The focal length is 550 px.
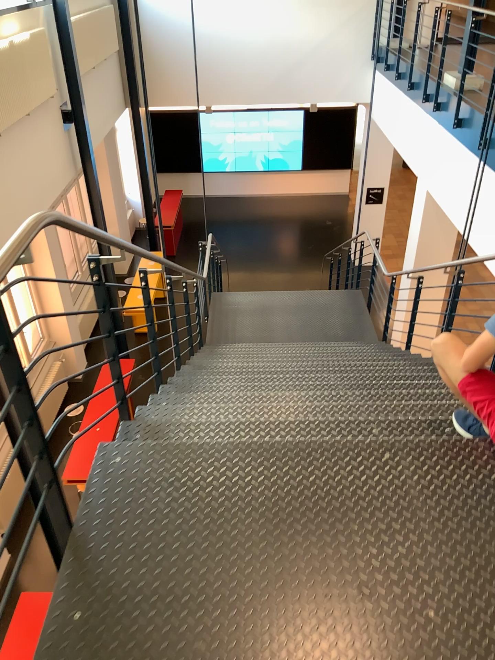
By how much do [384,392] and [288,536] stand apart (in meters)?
1.60

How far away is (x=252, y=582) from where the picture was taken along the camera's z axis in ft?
5.24

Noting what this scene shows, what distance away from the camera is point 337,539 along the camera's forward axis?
1.71 metres

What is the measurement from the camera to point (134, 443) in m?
2.08

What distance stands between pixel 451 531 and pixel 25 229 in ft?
5.02

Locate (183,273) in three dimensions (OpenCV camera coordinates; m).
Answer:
(-0.44, -0.34, 3.80)

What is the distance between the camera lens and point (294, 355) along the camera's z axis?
480cm

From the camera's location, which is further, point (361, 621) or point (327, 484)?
point (327, 484)

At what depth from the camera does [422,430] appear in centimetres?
229

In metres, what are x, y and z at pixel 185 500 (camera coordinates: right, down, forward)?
(-0.20, 0.60, 1.84)

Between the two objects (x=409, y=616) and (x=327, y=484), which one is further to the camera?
(x=327, y=484)

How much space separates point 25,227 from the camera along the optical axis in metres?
1.36

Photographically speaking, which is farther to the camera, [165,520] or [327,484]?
[327,484]

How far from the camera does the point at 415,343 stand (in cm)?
484

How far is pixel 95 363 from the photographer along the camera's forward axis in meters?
2.44

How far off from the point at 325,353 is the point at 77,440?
3286 millimetres

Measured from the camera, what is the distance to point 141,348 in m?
3.32

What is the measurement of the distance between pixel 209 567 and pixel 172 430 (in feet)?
2.16

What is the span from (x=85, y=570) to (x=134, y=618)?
226 mm

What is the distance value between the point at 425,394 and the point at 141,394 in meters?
1.59

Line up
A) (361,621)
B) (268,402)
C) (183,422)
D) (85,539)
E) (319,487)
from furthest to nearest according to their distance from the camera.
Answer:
(268,402) > (183,422) > (319,487) > (85,539) > (361,621)

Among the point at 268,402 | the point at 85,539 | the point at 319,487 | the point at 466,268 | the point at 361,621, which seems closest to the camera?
the point at 361,621

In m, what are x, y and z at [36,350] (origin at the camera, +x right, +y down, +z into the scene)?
(-0.71, 0.09, 1.85)
